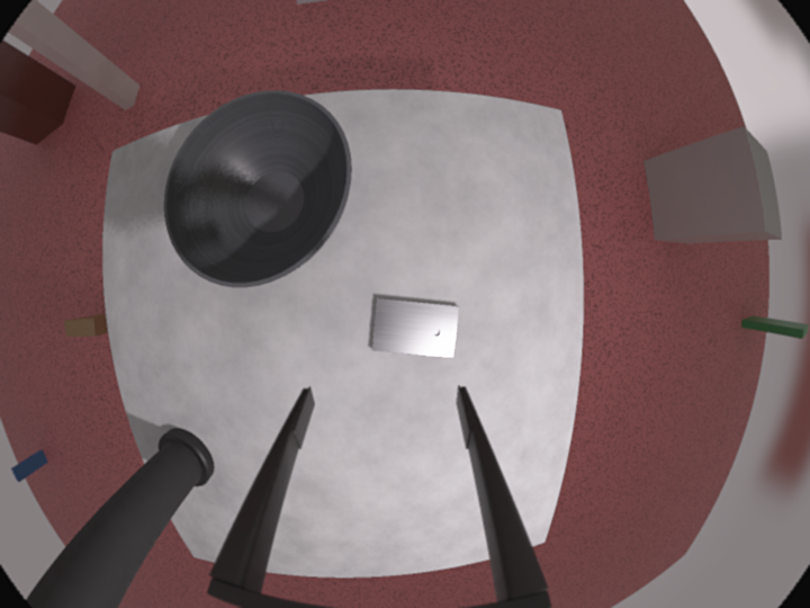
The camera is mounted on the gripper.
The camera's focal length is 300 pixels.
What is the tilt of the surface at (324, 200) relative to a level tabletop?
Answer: 48°
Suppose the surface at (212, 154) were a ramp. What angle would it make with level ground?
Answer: 59°
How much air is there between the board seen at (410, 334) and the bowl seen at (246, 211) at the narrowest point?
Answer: 9 centimetres
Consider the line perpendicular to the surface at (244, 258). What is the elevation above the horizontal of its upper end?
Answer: 39°
